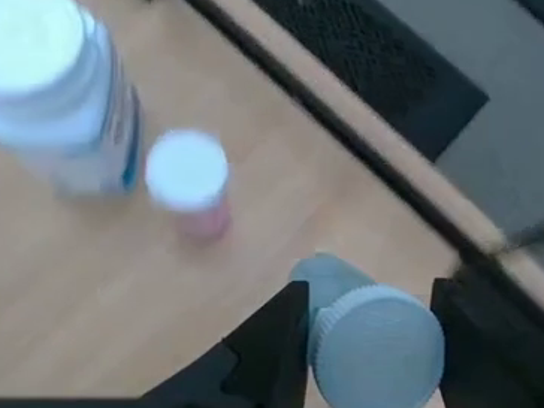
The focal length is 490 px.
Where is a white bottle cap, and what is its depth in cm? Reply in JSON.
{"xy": [187, 165], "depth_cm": 16.0}
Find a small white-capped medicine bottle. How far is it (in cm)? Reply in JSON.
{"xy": [24, 47], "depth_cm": 13.7}
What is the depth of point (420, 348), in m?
0.091
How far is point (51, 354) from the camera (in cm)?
19.6
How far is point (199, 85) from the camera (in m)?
0.232
